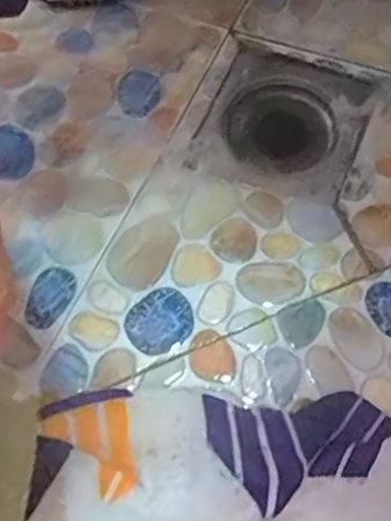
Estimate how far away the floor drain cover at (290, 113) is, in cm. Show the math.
Endpoints: (208, 103), (358, 149)
Physical span: about 10.1 cm
Apparent span = sqrt((358 - 208)^2 + (149 - 103)^2) = 157 px
Focal length: about 670 px
Distance = focal length * physical span / apparent span = 670 * 10.1 / 157 = 43.1 cm
